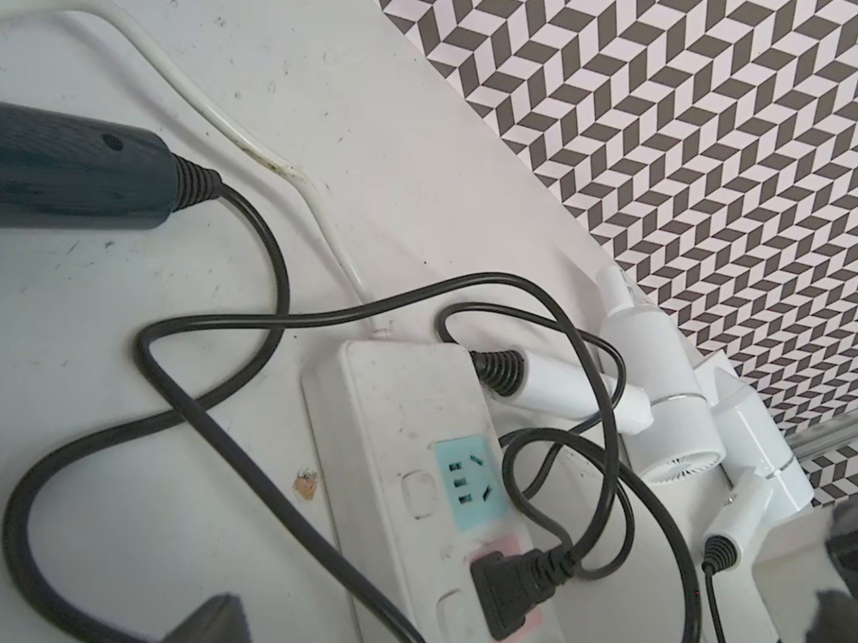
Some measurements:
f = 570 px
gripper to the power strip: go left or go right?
left
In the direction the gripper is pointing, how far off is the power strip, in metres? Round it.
0.12 m
